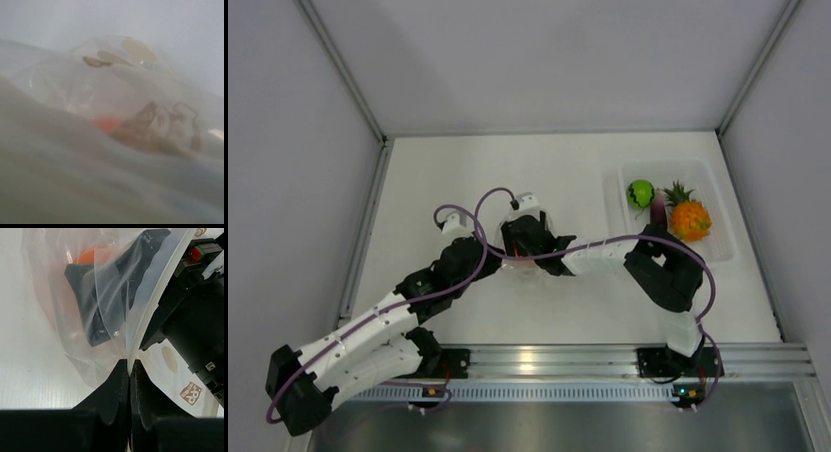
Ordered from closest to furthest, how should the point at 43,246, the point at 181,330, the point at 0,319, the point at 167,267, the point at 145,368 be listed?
the point at 167,267 < the point at 181,330 < the point at 0,319 < the point at 43,246 < the point at 145,368

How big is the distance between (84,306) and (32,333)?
7.2 cm

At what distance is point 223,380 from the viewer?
161mm

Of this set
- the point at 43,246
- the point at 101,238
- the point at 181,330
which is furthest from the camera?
the point at 101,238

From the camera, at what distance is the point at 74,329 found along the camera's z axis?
0.281 metres

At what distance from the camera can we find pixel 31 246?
258 millimetres

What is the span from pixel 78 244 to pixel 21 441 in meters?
0.279

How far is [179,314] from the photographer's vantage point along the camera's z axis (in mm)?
171

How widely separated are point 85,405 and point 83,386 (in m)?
0.208

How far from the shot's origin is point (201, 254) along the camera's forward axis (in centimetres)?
14.7

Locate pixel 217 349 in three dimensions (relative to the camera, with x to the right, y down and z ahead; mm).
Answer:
(67, 6, 158)

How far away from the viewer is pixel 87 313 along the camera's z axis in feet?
0.708

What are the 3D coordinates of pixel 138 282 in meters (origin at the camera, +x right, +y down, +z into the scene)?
(0.016, -0.035, 0.156)

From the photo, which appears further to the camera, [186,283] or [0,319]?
[0,319]

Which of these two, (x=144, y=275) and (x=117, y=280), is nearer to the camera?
(x=144, y=275)

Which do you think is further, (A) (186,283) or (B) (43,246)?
(B) (43,246)

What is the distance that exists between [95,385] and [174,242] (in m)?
0.193

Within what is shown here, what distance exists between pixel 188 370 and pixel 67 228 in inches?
9.82

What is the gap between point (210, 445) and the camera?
3.1cm

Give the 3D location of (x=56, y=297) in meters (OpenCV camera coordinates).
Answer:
(-0.058, -0.045, 0.272)

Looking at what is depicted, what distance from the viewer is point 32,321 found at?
0.260 metres

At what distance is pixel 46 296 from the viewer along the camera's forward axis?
10.50 inches

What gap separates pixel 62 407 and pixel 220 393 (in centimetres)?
17.1
